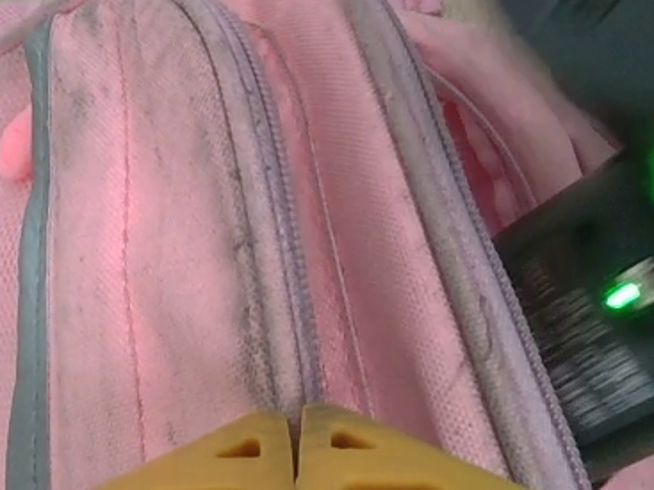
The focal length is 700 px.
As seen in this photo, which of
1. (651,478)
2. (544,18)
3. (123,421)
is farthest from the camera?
(651,478)

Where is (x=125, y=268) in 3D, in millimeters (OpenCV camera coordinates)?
(-37, 4, 126)

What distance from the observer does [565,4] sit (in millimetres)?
78

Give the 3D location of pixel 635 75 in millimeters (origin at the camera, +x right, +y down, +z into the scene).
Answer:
(32, -17, 72)

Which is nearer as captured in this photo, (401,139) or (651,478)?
(401,139)

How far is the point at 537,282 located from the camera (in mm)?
146

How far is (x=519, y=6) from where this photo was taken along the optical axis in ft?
0.268

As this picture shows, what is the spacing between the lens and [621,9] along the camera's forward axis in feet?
0.243

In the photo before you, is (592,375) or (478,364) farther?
(592,375)

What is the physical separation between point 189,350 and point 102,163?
45 millimetres

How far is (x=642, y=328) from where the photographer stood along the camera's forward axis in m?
0.133

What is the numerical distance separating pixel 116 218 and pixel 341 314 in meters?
0.047

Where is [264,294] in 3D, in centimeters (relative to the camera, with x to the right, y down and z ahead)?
(-0.9, 0.7, 10.1)

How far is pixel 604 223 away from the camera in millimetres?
138

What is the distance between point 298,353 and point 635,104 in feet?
0.174

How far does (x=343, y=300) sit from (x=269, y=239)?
19 millimetres

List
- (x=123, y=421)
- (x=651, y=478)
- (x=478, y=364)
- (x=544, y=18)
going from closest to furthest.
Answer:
1. (x=544, y=18)
2. (x=478, y=364)
3. (x=123, y=421)
4. (x=651, y=478)

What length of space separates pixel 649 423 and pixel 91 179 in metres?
0.117

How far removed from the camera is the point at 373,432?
8.5 cm

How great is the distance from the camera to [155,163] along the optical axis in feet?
0.407

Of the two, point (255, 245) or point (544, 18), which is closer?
point (544, 18)

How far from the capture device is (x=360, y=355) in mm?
113

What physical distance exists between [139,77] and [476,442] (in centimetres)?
8.7
